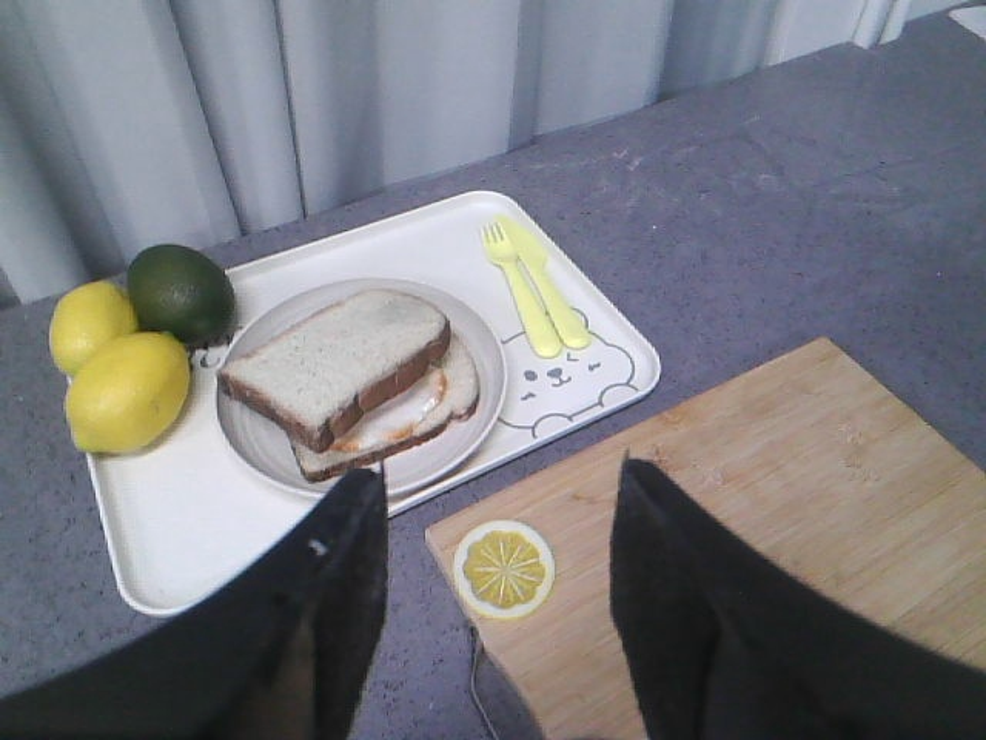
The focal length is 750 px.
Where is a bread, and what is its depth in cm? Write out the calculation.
Position in the image: (344, 361)
Endpoints: (264, 415), (420, 299)
Size in pixels = √((420 - 264)² + (415 - 299)²) = 194 px
True size ≈ 13.5 cm
Distance = focal length × true size / size in pixels = 750 × 13.5 / 194 = 52.2 cm
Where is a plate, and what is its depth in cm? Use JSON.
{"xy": [254, 438], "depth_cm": 50.0}
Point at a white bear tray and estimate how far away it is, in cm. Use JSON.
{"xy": [187, 512], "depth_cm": 47.0}
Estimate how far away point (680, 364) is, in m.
0.560
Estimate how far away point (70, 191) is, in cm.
60.2
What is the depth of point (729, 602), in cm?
7.6
